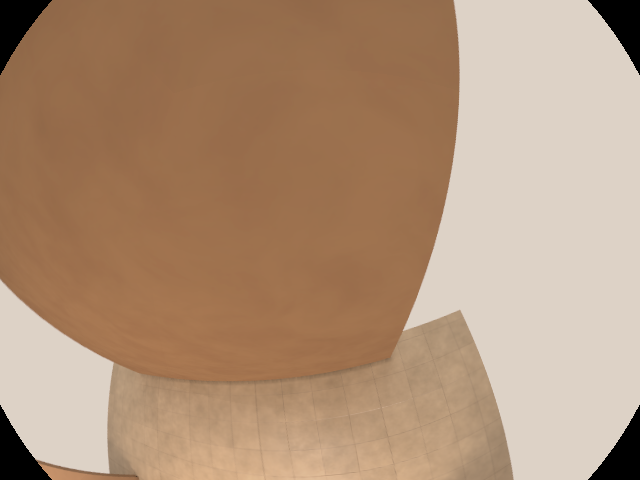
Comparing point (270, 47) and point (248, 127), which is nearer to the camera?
point (270, 47)

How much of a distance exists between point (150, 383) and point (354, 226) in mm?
3383

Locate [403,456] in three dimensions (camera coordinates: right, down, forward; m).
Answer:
(0.722, 1.872, 1.097)

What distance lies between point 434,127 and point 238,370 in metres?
1.90

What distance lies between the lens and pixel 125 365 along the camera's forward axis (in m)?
1.62

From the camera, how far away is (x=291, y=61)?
0.791 feet

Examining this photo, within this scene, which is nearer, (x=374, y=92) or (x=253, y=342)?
(x=374, y=92)

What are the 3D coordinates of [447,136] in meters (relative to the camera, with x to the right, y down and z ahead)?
(0.261, -0.212, 0.355)

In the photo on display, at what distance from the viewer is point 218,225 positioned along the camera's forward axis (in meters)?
0.44

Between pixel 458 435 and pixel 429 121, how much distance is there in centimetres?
234.4

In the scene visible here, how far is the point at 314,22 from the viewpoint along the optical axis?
199mm

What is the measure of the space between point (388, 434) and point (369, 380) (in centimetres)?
58.1

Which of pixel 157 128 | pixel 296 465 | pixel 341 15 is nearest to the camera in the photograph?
pixel 341 15

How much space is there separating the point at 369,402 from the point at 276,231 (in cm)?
191.3

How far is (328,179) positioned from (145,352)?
178.8 centimetres

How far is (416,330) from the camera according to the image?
1.92m

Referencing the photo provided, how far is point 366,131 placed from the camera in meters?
0.34

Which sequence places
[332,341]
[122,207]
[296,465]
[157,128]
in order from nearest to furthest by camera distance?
1. [157,128]
2. [122,207]
3. [332,341]
4. [296,465]

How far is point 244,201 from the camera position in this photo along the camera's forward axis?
407mm

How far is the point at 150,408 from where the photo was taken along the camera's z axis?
1.58m

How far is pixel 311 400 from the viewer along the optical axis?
65.02 inches

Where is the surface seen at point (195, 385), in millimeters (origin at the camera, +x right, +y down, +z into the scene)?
(-1459, 1705, 1842)
